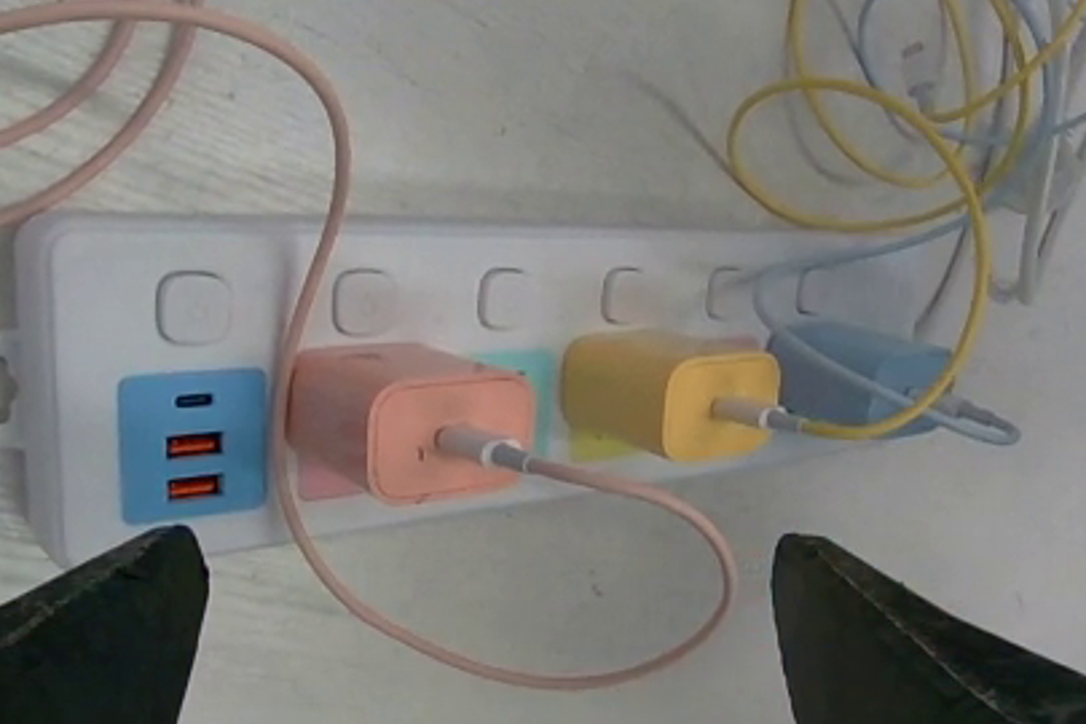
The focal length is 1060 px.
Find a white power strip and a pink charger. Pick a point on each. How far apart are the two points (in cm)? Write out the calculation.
White power strip: at (140, 349), depth: about 22.6 cm
Pink charger: at (371, 403), depth: about 21.7 cm
Gap across the image: about 5.2 cm
Depth gap = 22.6 - 21.7 = 0.9 cm
Straight-line distance = sqrt(gap across the image^2 + depth gap^2) = sqrt(5.2^2 + 0.9^2) = 5.3 cm
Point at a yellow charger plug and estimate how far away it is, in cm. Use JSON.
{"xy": [644, 390], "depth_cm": 27.1}
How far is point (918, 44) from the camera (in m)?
0.401
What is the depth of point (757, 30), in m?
0.350
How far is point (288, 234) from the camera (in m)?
0.242
